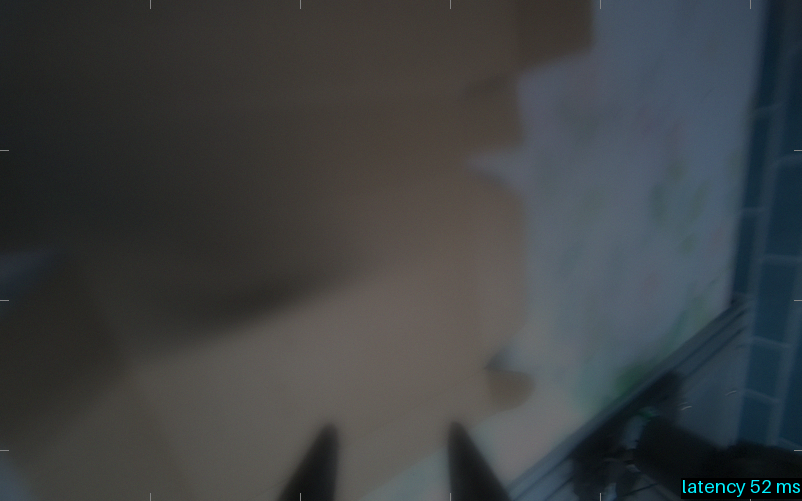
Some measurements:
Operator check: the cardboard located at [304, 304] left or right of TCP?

Left

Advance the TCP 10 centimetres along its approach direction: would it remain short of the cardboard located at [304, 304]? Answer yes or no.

No

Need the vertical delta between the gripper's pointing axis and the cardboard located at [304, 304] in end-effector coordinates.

0.6 centimetres up

